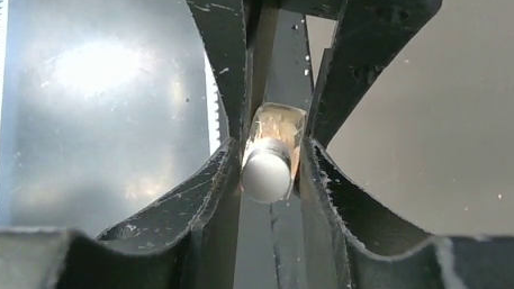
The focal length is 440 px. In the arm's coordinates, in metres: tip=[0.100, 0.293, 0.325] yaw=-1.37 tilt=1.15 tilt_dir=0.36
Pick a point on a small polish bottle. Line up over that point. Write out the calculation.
Small polish bottle: at (271, 160)
Spot straight below the gripper: (271, 147)
Error right in the image ≈ 0.004 m
Error up in the image ≈ -0.005 m
Image right, in the arm's axes = (cos(yaw), sin(yaw)) = (cos(-1.37), sin(-1.37)) = (0.199, -0.980)
Image up, in the arm's axes = (-sin(yaw), cos(yaw)) = (0.980, 0.199)
Move = error right · image right + error up · image up = 0.004 · (0.199, -0.980) + (-0.005) · (0.980, 0.199) = (-0.004, -0.005) m
Goal = tip + move = (0.100, 0.293) + (-0.004, -0.005) = (0.096, 0.288) m
Distance to move = √((-0.004)² + (-0.005)²) = 0.006 m
Already lined up (within 0.02 m)? 0.006 < 0.02, so yes
